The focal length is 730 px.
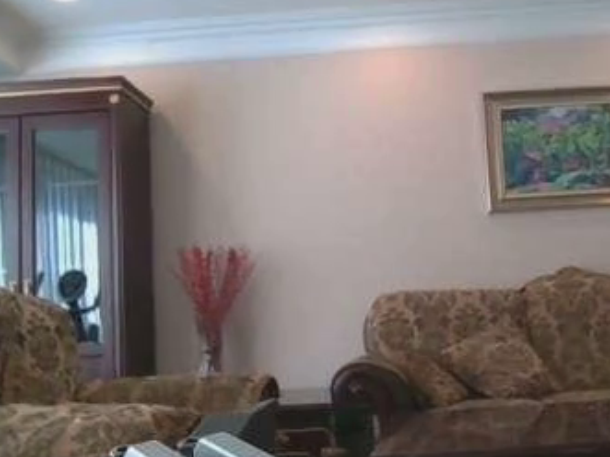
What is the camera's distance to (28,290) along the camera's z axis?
11.616 feet

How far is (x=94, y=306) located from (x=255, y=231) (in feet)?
2.834

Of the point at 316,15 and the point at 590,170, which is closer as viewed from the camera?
the point at 590,170

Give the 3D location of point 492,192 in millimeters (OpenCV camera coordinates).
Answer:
(982, -188, 3708)

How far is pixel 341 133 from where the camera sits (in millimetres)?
3887

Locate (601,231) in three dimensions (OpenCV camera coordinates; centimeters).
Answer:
(153.7, 1.3, 359.6)

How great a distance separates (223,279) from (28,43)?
5.657 ft

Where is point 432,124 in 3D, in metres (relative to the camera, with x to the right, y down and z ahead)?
(0.678, -0.552, 3.817)

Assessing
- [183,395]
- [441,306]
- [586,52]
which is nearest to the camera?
[183,395]

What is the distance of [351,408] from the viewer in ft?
9.191

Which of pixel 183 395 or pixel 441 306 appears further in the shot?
pixel 441 306

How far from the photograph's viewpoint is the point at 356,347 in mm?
3711

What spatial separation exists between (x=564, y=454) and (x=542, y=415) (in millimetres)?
559

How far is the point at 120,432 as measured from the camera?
1.402 m

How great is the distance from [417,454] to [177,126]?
279.6cm

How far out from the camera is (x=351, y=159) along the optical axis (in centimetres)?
385.9

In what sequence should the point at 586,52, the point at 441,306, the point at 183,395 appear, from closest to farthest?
the point at 183,395
the point at 441,306
the point at 586,52

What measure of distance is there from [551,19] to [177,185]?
7.183 feet

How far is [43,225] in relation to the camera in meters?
3.672

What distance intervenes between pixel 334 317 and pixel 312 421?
3.039 ft

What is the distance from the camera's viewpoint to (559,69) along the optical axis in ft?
12.300

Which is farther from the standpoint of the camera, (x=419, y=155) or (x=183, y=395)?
(x=419, y=155)

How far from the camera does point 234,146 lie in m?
3.968
